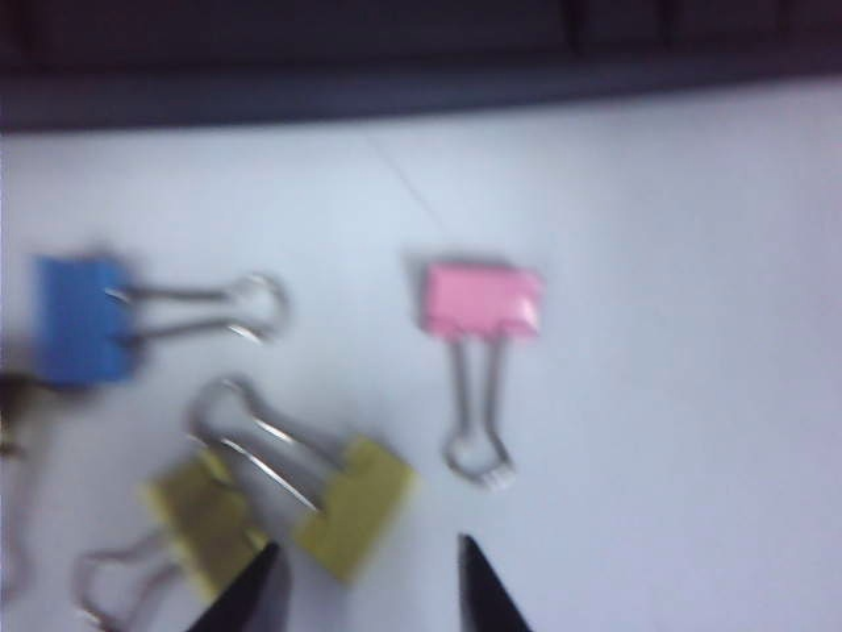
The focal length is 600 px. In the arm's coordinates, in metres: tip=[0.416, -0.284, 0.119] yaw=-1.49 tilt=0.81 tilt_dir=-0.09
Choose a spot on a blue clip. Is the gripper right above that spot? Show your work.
Blue clip: at (82, 320)
Going straight down, the gripper lands at: (361, 543)
Gap right in the picture: about -0.058 m
Gap up in the picture: about 0.041 m
Picture right, in the arm's axes = (cos(yaw), sin(yaw)) = (cos(-1.49), sin(-1.49)) = (0.081, -0.997)
Picture up, in the arm's axes = (-sin(yaw), cos(yaw)) = (0.997, 0.081)
Move = gap right * picture right + gap up * picture up = -0.058 * (0.081, -0.997) + 0.041 * (0.997, 0.081) = (0.036, 0.061) m
Goal = tip + move = (0.416, -0.284) + (0.036, 0.061) = (0.452, -0.223) m
Distance to move = sqrt(0.036^2 + 0.061^2) = 0.071 m
Lined up (within 0.02 m)? 0.071 >= 0.02, so no
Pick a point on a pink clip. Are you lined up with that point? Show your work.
Pink clip: at (483, 300)
Going straight down, the gripper lands at: (361, 543)
Gap right in the picture: about 0.024 m
Gap up in the picture: about 0.051 m
Picture right, in the arm's axes = (cos(yaw), sin(yaw)) = (cos(-1.49), sin(-1.49)) = (0.081, -0.997)
Picture up, in the arm's axes = (-sin(yaw), cos(yaw)) = (0.997, 0.081)
Move = gap right * picture right + gap up * picture up = 0.024 * (0.081, -0.997) + 0.051 * (0.997, 0.081) = (0.053, -0.020) m
Goal = tip + move = (0.416, -0.284) + (0.053, -0.020) = (0.469, -0.304) m
Distance to move = sqrt(0.053^2 + (-0.020)^2) = 0.057 m
Lined up (within 0.02 m)? 0.057 >= 0.02, so no
